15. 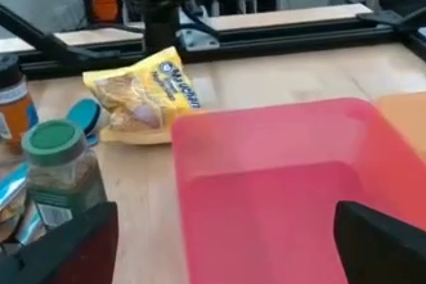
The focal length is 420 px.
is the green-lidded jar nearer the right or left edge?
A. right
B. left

B. left

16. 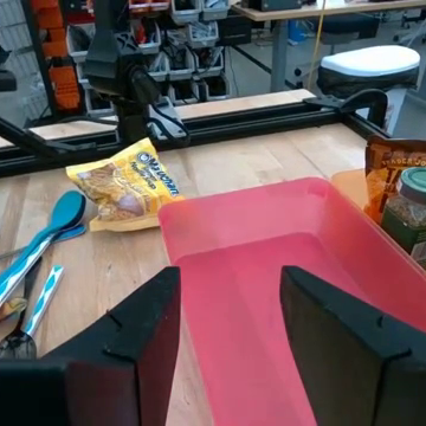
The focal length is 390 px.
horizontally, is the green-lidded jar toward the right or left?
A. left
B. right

B. right

